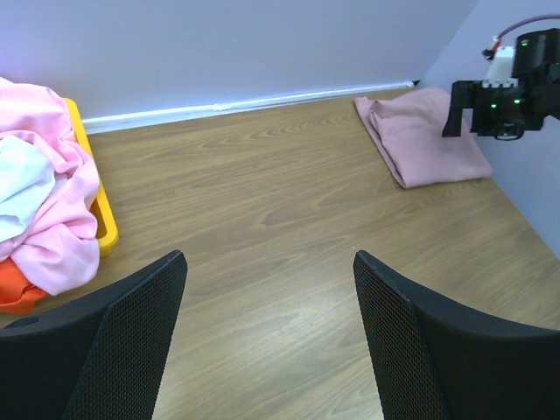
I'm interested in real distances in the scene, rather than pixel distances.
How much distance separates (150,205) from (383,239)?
0.39 meters

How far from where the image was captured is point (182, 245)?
1.619ft

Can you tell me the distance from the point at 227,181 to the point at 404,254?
327mm

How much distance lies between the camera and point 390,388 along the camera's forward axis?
99 mm

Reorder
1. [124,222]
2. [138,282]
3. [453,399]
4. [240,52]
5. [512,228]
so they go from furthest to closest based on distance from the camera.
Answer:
[512,228] > [240,52] > [124,222] > [138,282] > [453,399]

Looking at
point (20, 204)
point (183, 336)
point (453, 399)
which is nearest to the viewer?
point (453, 399)

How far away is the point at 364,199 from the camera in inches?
24.69

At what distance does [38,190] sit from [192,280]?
21.3 cm

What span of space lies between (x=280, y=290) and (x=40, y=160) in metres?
0.35

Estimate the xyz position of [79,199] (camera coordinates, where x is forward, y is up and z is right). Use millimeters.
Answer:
(388, 16, -232)

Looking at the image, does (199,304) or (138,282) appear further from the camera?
(199,304)

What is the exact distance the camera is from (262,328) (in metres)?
0.46

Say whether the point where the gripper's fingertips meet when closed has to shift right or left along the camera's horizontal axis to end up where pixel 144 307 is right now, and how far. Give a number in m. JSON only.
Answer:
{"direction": "left", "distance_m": 0.036}

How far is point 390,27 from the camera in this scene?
68.5cm

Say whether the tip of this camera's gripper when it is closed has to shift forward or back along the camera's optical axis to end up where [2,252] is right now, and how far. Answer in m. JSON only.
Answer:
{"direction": "forward", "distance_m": 0.189}

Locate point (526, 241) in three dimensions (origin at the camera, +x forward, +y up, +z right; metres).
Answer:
(0.686, -0.054, 0.494)

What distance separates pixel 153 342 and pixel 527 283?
0.72 m

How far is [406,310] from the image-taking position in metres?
0.09

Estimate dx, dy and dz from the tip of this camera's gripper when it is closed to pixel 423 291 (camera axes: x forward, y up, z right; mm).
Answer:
(-53, -3, 46)

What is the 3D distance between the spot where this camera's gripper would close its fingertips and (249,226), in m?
0.39

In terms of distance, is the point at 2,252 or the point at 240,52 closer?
the point at 2,252

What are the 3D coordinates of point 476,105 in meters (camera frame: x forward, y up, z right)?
(0.610, 0.196, 0.349)

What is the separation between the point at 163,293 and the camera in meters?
0.12

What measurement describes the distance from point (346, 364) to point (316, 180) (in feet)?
1.01

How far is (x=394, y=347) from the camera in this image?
96mm

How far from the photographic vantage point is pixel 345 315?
19.86 inches

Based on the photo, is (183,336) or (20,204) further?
(183,336)
